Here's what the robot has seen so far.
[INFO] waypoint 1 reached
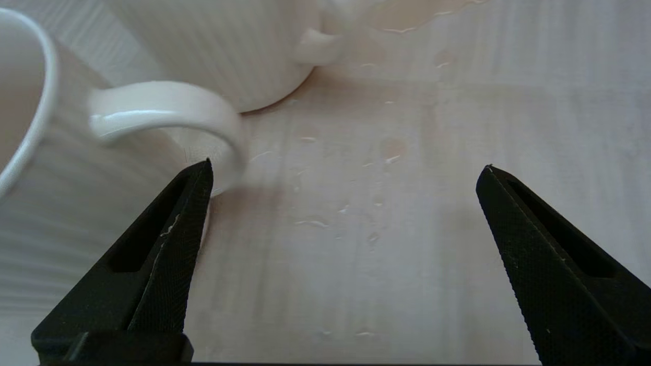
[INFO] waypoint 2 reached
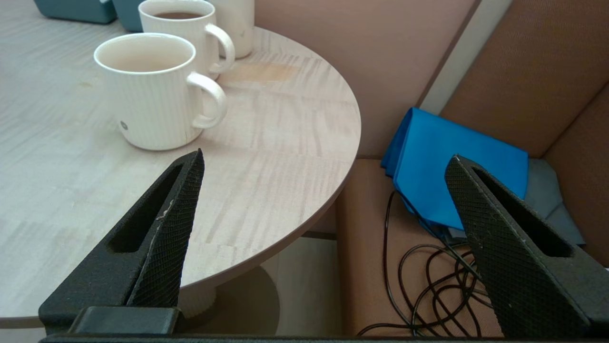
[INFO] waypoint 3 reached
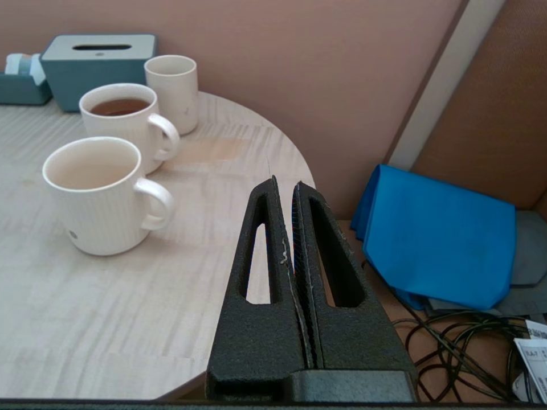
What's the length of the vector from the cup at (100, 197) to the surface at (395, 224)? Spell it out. twenty-one inches
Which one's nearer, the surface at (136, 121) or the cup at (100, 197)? the cup at (100, 197)
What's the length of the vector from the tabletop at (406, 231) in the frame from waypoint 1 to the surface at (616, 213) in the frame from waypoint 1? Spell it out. three inches
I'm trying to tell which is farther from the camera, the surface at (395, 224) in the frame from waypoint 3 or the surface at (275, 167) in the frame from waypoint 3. the surface at (395, 224) in the frame from waypoint 3
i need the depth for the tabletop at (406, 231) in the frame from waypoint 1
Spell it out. six inches
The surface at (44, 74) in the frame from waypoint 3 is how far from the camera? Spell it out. twenty-two inches
